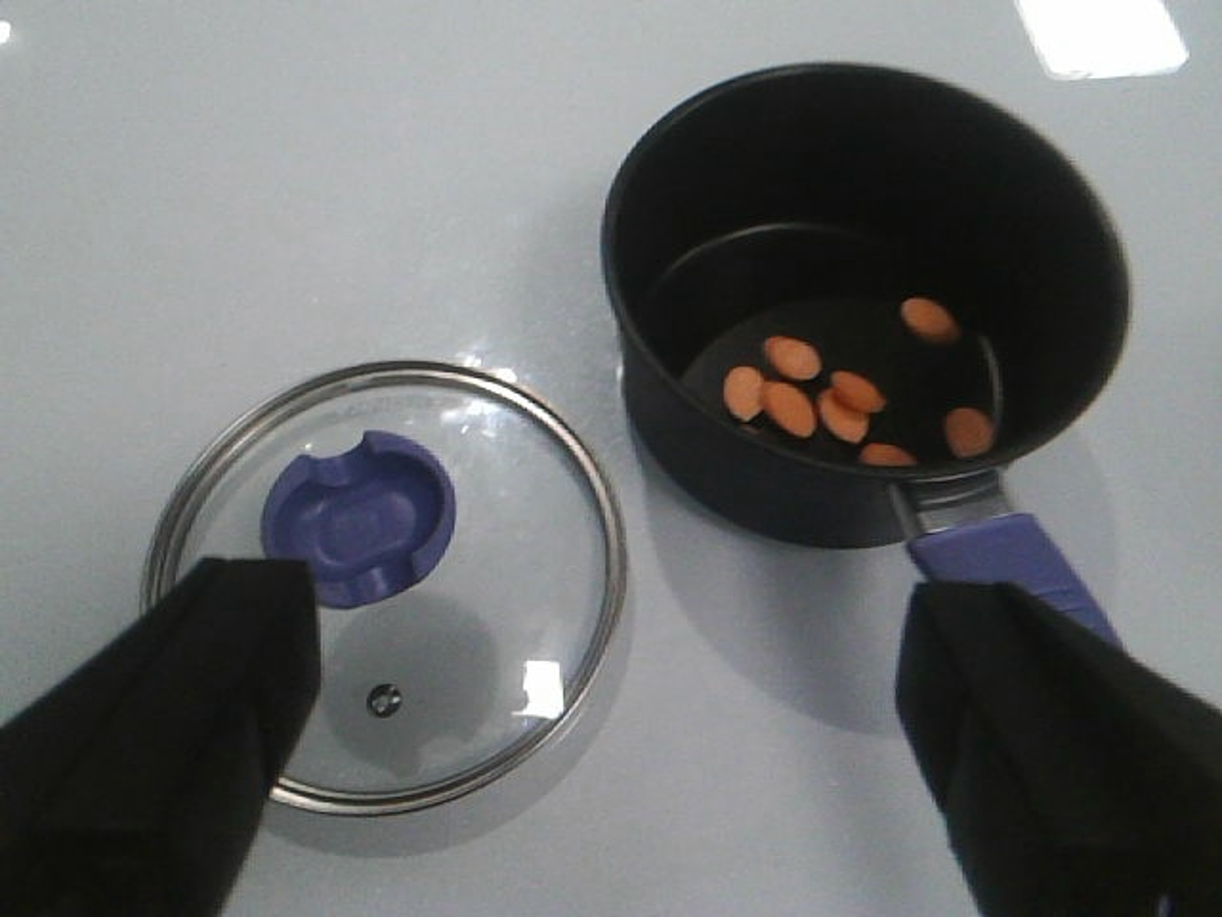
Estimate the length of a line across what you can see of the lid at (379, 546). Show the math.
Real size ≈ 17.0 cm
Edges: (278, 395), (521, 759)
Size in the image = √((521 − 278)² + (759 − 395)²) = 438 px
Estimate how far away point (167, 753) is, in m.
0.08
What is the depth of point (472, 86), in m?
0.46
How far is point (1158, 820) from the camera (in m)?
0.07
